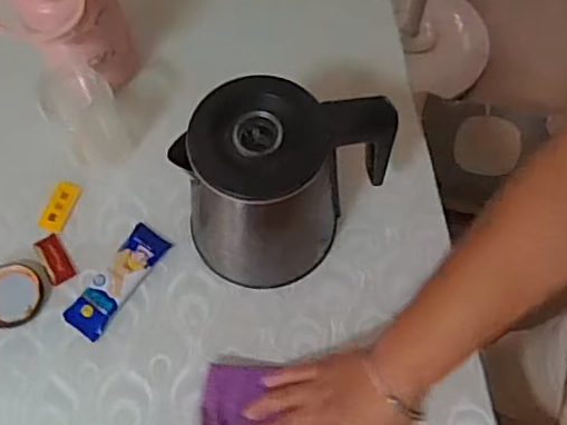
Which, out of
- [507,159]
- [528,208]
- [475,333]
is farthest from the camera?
[507,159]

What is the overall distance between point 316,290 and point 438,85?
1052 millimetres

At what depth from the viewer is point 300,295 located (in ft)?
2.009

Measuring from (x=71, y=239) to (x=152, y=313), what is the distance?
0.389 ft

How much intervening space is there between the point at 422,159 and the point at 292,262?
0.178 meters

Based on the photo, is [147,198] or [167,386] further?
[147,198]

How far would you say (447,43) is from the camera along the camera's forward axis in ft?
5.120

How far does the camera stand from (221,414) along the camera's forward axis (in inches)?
21.88

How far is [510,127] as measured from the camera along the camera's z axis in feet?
3.893

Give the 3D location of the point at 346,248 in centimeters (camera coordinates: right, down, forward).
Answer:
(6.3, 3.6, 63.2)

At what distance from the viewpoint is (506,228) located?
0.432 metres

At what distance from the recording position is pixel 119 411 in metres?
0.572

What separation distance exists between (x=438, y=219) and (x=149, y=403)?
1.107ft

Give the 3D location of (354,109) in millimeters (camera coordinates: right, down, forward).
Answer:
(57, -82, 501)

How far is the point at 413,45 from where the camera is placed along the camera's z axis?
152.2cm

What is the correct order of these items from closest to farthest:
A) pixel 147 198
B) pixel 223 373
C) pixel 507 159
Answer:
pixel 223 373 < pixel 147 198 < pixel 507 159

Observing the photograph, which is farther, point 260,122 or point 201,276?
point 201,276

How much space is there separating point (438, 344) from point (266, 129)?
8.29 inches

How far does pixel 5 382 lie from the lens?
579mm

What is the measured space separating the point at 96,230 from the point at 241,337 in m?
0.188

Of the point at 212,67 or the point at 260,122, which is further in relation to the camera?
the point at 212,67

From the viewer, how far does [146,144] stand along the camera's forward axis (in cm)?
67.5

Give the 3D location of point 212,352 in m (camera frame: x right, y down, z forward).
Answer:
(-0.068, 0.133, 0.592)
